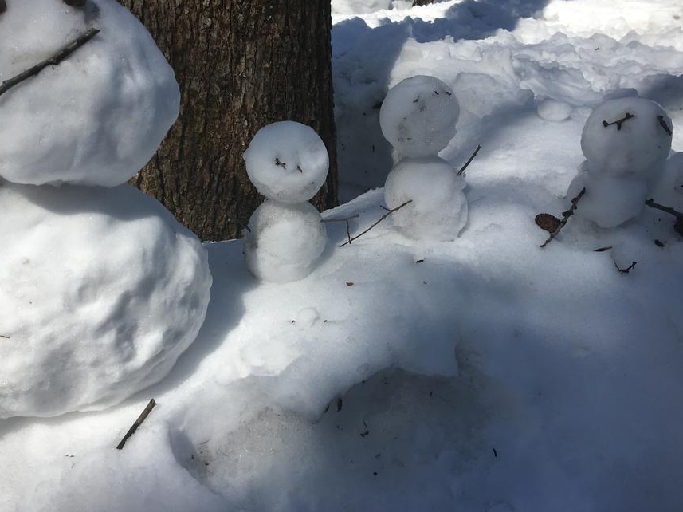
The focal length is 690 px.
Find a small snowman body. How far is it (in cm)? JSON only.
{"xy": [420, 160], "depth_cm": 92.3}
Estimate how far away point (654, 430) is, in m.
0.718
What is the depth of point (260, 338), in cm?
79.8
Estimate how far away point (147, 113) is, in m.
0.645
